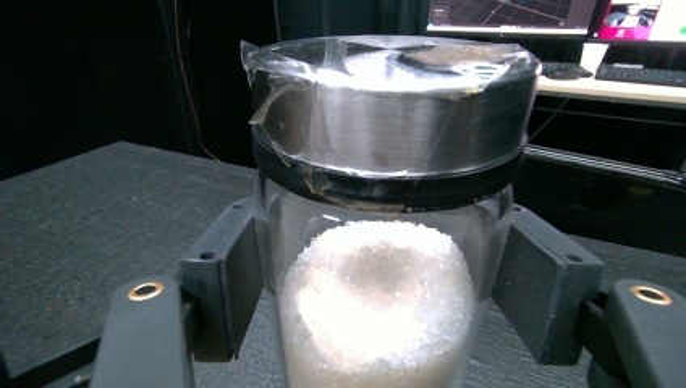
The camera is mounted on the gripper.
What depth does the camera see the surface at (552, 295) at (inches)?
2.9
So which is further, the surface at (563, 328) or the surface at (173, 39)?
surface at (173, 39)
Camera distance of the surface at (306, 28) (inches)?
44.3
